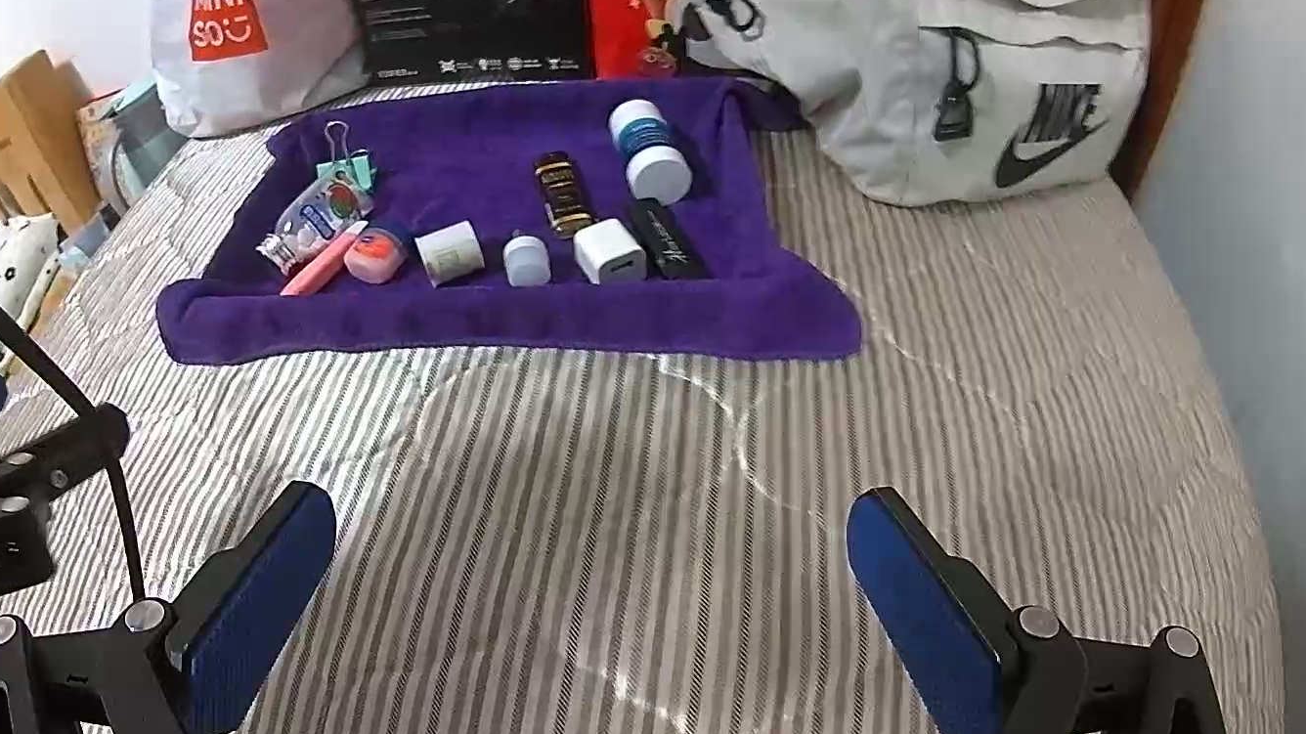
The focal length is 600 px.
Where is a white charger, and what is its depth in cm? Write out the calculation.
Pixel: (612, 250)
Endpoints: (574, 254), (642, 248)
Apparent size = √((642 - 574)² + (254 - 248)²) = 68 px
Real size ≈ 3.6 cm
Distance from the camera = focal length · real size / apparent size = 600 · 3.6 / 68 = 31.8 cm
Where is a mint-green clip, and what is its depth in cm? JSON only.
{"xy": [349, 170], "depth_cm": 39.5}
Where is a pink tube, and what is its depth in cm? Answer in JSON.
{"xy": [322, 264], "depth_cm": 33.8}
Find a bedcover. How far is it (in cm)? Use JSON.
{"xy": [678, 530], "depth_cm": 23.7}
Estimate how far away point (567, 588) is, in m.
0.223
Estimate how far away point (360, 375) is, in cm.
30.3
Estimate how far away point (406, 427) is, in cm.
28.1
